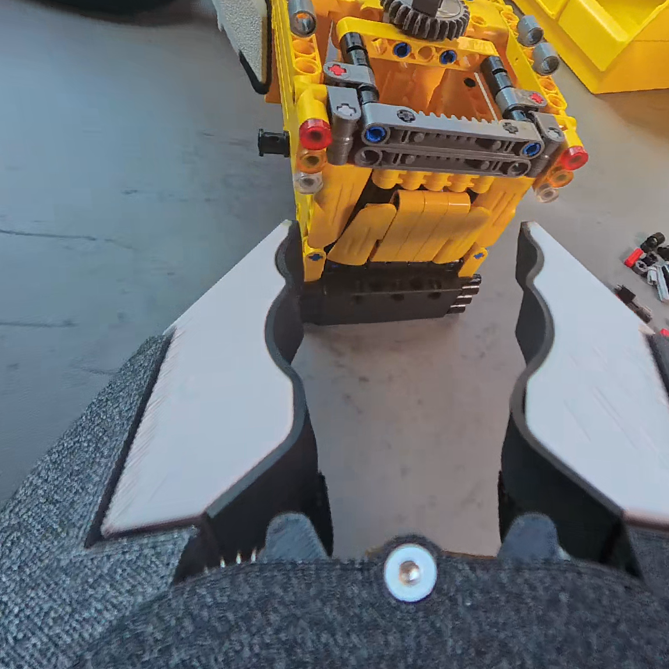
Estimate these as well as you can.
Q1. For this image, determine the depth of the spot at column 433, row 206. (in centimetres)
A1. 13.8 centimetres.

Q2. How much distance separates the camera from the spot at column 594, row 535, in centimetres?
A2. 6.4 centimetres.

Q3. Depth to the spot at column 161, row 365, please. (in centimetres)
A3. 9.1 centimetres.

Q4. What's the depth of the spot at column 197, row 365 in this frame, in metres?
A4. 0.090 metres.

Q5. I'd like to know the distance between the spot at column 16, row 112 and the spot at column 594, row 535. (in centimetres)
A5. 26.3 centimetres.

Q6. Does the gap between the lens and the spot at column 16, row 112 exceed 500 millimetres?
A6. Nope.

